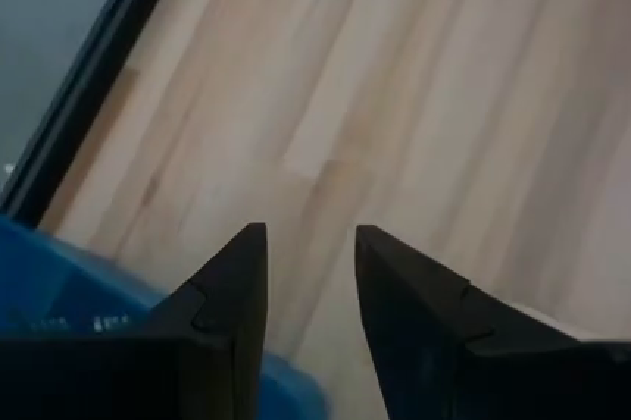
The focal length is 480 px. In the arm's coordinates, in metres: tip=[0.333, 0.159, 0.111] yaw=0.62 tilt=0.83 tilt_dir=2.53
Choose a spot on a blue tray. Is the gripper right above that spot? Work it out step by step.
Blue tray: pixel (12, 304)
Spot straight below the gripper: (394, 312)
Error right in the image: about -0.192 m
Error up in the image: about 0.009 m
Image right, in the arm's axes = (cos(yaw), sin(yaw)) = (cos(0.62), sin(0.62)) = (0.814, 0.581)
Image up, in the arm's axes = (-sin(yaw), cos(yaw)) = (-0.581, 0.814)
Move = error right * image right + error up * image up = -0.192 * (0.814, 0.581) + 0.009 * (-0.581, 0.814) = (-0.162, -0.104) m
Target = tip + move = (0.333, 0.159) + (-0.162, -0.104) = (0.171, 0.055) m
Length of the move = sqrt((-0.162)^2 + (-0.104)^2) = 0.193 m
Lined up (within 0.02 m)? 0.193 >= 0.02, so no
